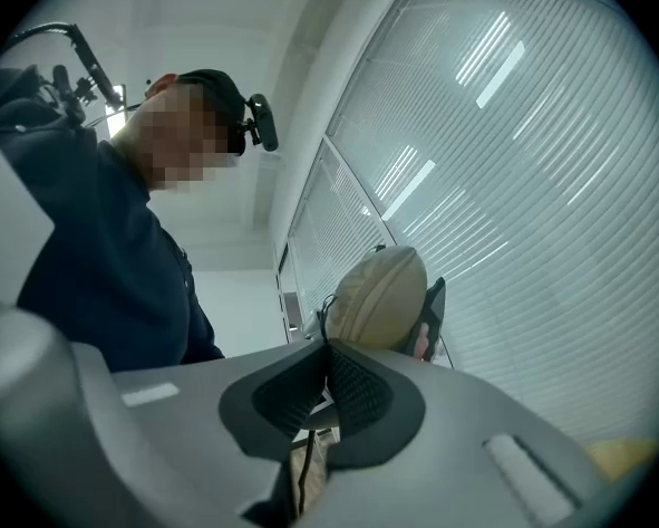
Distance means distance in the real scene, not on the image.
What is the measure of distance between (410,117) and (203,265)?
2.999m

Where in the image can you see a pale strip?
(304, 470)

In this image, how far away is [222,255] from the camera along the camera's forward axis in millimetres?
2493

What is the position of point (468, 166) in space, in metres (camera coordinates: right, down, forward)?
(0.378, -0.257, 0.337)

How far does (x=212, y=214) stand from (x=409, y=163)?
3.049 meters

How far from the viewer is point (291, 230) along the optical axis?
5.799ft

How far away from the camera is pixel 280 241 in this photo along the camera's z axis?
2.160 meters

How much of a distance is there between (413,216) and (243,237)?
2938mm

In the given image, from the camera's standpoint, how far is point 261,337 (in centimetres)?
217.5

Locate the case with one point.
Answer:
(381, 297)

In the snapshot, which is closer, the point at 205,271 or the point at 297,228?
the point at 297,228

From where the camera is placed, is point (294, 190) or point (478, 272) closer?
point (478, 272)

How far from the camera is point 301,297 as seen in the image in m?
1.554

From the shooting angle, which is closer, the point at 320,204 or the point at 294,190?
the point at 320,204

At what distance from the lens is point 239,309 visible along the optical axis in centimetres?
223.4

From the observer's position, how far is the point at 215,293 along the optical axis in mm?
2201

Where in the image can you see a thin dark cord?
[323, 314]

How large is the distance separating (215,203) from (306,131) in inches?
76.83

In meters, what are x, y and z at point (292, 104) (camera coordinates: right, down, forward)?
(-0.426, -1.861, 1.474)

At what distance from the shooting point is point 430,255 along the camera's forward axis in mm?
476
